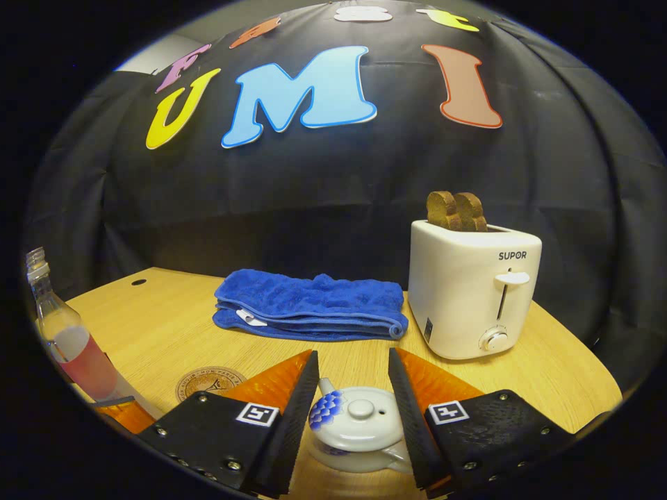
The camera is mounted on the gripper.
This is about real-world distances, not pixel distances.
The vector from the point at x=490, y=226 to the point at x=179, y=284 has a length of 69 centimeters.
The point at x=430, y=114 and the point at x=427, y=409 sit about 49 centimeters from each other.
In camera coordinates, the point at x=240, y=244 has a depth of 48 centimeters.
Compared with the point at x=490, y=226, the point at x=179, y=284 is farther from the lens by 23 centimeters.
The camera is separated from the point at x=427, y=409 by 6 centimeters.
The point at x=430, y=114 appears at a camera distance of 34 centimeters.
From where the picture was taken, the point at x=310, y=104 is about 37 centimeters away.
